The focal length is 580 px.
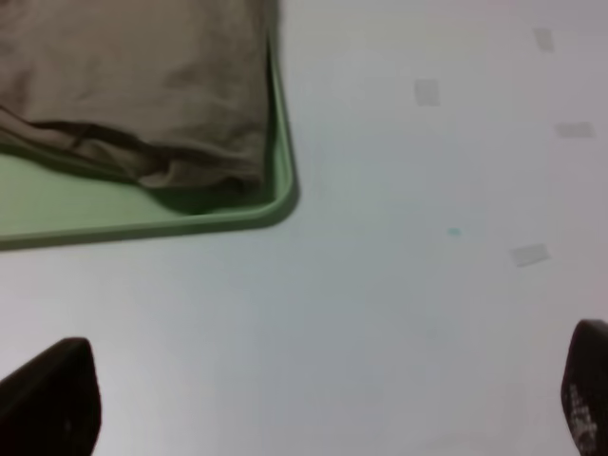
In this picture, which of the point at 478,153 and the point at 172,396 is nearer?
the point at 172,396

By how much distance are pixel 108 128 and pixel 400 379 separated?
0.243 meters

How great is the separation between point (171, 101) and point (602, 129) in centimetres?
33.0

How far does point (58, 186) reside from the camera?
0.407m

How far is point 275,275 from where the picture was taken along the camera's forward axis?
38.3 cm

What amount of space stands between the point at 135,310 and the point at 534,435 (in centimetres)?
25.0

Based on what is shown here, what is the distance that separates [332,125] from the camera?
1.486 ft

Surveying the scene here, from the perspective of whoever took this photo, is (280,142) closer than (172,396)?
No

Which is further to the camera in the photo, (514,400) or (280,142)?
(280,142)

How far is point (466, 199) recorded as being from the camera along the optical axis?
41.8cm

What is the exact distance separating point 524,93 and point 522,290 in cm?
18.0

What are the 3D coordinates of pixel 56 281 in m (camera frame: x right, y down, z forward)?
(-0.158, 0.036, 0.374)

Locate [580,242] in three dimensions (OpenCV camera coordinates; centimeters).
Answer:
(19.2, 1.2, 40.2)

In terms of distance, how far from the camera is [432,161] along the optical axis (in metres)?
0.436

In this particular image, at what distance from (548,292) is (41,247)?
33.6cm

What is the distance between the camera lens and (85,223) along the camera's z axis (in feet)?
1.289

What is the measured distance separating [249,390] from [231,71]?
22.0cm

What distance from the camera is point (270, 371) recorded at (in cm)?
34.9

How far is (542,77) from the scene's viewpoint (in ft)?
1.592

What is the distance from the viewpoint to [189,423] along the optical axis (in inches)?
13.05

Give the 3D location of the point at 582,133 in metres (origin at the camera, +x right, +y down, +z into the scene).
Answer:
(0.218, -0.072, 0.455)
